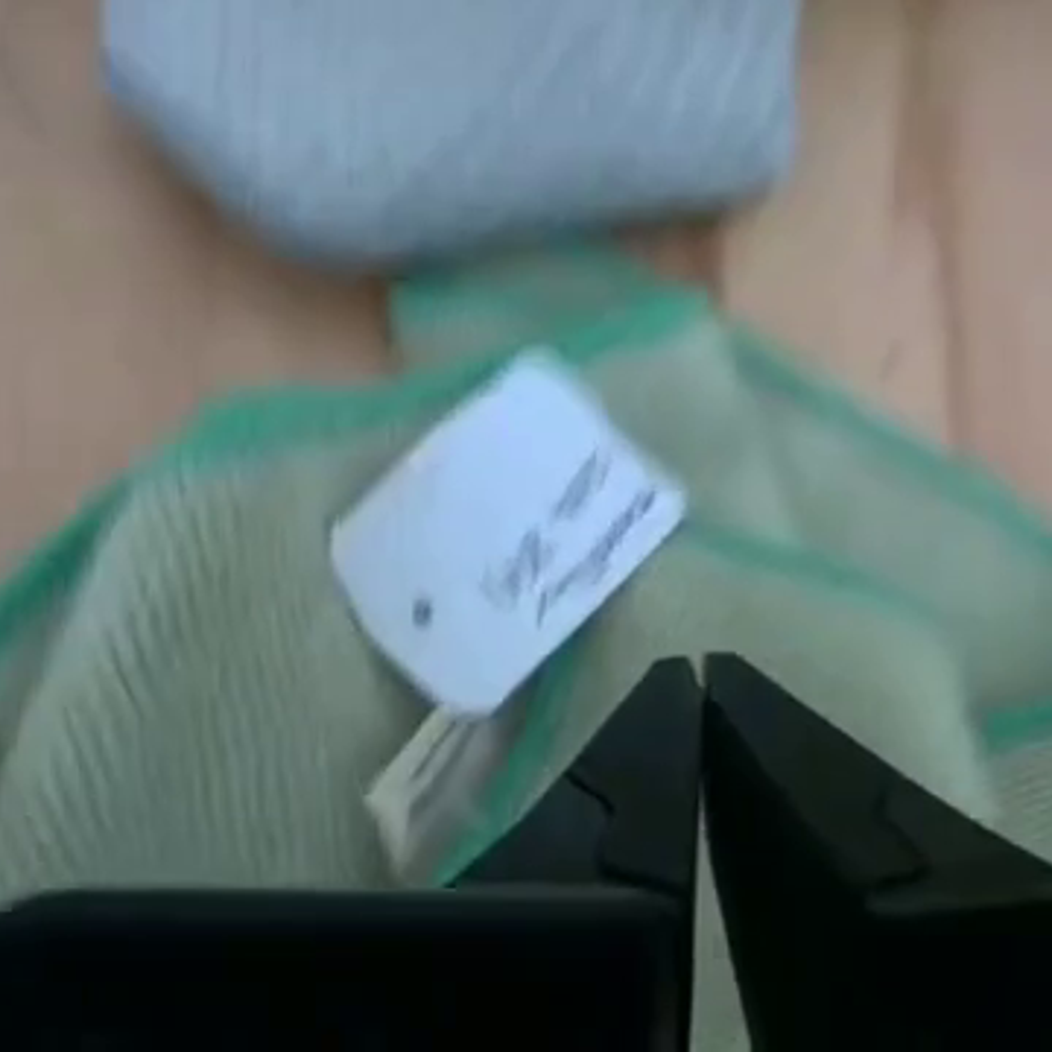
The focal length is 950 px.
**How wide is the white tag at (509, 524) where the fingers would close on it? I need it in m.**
around 0.048 m

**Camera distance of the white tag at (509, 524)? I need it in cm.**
around 14.2 cm

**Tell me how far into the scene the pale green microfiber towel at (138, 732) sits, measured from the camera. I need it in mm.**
around 124 mm

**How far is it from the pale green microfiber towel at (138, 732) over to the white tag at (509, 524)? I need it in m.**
around 0.058 m

